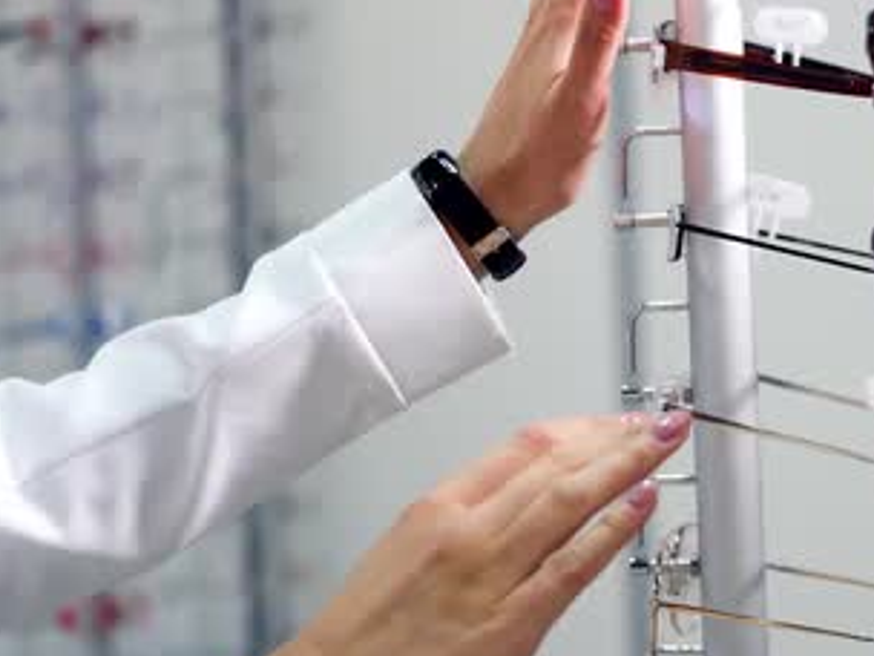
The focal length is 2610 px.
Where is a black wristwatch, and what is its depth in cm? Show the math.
Pixel: (467, 217)
Edge pixels: (424, 159), (513, 274)
Apparent span = √((513 − 424)² + (274 − 159)²) = 145 px
True span ≈ 6.3 cm
Distance = focal length × true span ÷ apparent span = 2610 × 6.3 ÷ 145 = 113.4 cm
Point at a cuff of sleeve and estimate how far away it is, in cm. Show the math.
Pixel: (409, 289)
Edge pixels: (355, 202), (461, 375)
Apparent span = √((461 − 355)² + (375 − 202)²) = 203 px
True span ≈ 8.7 cm
Distance = focal length × true span ÷ apparent span = 2610 × 8.7 ÷ 203 = 111.9 cm
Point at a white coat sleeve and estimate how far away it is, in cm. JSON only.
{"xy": [176, 421], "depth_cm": 111.4}
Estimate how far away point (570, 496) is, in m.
0.95
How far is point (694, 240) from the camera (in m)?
1.10
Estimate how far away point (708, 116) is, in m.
1.09
